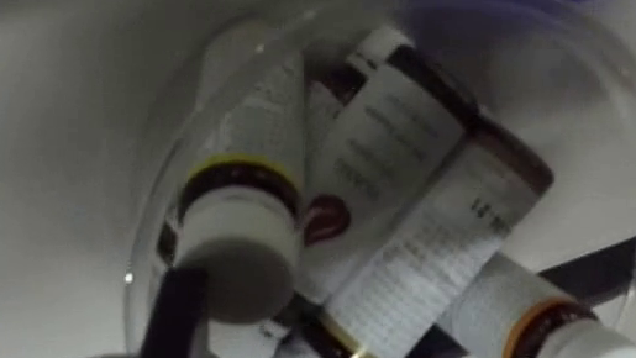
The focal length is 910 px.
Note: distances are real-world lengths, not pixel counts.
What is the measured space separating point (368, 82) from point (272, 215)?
0.04m

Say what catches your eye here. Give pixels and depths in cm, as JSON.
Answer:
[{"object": "orange-ringed bottle", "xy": [537, 347], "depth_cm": 19.1}, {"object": "yellow-ringed bottle", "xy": [238, 227], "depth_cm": 15.7}]

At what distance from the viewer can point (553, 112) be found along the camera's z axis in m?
0.26

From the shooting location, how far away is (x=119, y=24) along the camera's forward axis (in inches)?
8.39

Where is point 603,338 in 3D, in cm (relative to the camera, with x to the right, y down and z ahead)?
(5.8, 3.3, 18.7)

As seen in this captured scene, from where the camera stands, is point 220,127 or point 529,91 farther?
point 529,91

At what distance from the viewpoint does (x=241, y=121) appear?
0.18m

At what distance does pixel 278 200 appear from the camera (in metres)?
0.17

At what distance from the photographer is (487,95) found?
0.825 feet

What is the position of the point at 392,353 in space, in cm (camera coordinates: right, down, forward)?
(1.7, 4.1, 20.9)

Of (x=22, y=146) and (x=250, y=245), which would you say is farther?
(x=22, y=146)

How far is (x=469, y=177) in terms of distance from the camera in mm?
200

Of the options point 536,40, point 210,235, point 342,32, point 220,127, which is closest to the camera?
point 210,235

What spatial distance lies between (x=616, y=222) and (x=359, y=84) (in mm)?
128

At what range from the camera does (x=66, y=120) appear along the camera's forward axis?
0.708 feet

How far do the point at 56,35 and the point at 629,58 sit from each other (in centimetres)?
15.9

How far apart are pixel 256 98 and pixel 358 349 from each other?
0.06 m

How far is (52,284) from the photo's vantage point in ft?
0.75
